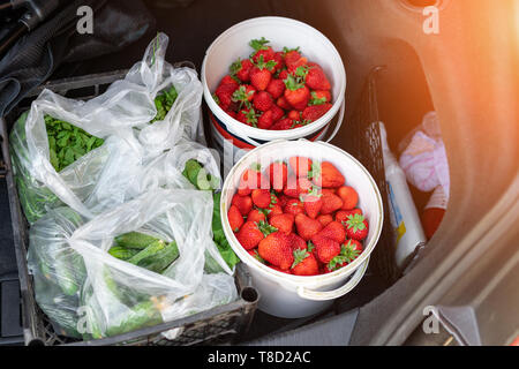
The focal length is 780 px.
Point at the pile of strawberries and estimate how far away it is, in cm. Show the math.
Location: (298, 217)
Edge pixels: (233, 196), (365, 238)
Apparent span = √((365 − 233)² + (238 − 196)²) = 139 px
Actual span ≈ 22.1 cm
Distance from the camera = focal length × actual span / apparent span = 780 × 22.1 / 139 = 124.0 cm
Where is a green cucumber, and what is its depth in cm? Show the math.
Location: (137, 318)
Edge pixels: (106, 333), (157, 309)
Apparent span = √((157 − 106)² + (333 − 309)²) = 56 px
Actual span ≈ 8.1 cm
Distance from the camera = focal length × actual span / apparent span = 780 × 8.1 / 56 = 112.8 cm
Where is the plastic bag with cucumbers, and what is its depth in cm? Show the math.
Location: (129, 264)
Edge pixels: (35, 280), (217, 248)
Apparent span = √((217 − 35)² + (280 − 248)²) = 185 px
Actual span ≈ 27.6 cm
Distance from the camera = focal length × actual span / apparent span = 780 × 27.6 / 185 = 116.4 cm
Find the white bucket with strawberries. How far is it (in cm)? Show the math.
Location: (301, 223)
Edge pixels: (290, 142), (315, 313)
Apparent span = √((315 − 290)² + (313 − 142)²) = 173 px
Actual span ≈ 27.7 cm
Distance from the camera = focal length × actual span / apparent span = 780 × 27.7 / 173 = 124.9 cm
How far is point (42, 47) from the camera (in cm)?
116.1
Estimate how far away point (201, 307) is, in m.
1.166
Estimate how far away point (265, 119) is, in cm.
135.6
